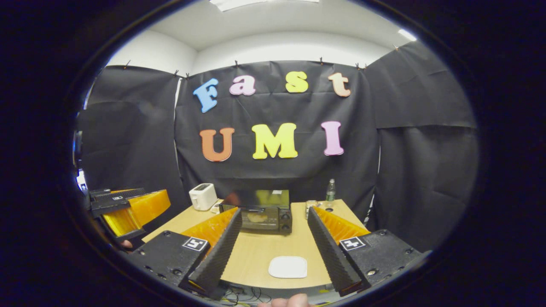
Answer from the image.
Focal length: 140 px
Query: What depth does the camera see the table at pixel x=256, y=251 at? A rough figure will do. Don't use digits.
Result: eighteen inches
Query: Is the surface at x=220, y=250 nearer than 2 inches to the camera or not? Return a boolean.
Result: false
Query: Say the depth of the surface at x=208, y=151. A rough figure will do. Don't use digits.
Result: forty-one inches
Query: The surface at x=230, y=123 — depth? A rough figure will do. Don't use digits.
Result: forty-one inches
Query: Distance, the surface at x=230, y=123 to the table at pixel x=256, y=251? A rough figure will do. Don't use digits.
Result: forty inches
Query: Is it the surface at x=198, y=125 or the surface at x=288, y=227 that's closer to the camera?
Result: the surface at x=288, y=227
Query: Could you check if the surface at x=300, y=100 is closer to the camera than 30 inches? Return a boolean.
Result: false
